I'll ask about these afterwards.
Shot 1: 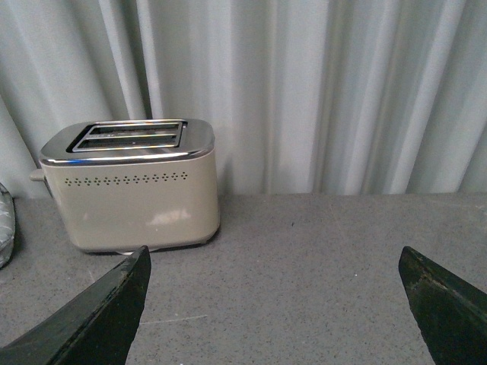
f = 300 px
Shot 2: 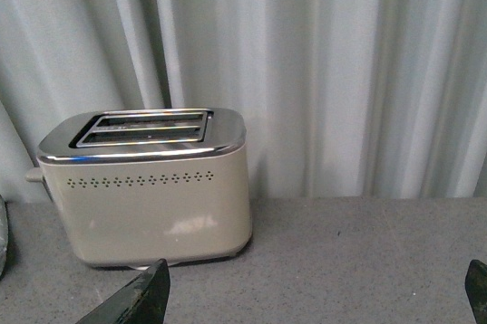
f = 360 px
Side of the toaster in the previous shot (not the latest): left.
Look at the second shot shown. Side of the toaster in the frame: left.
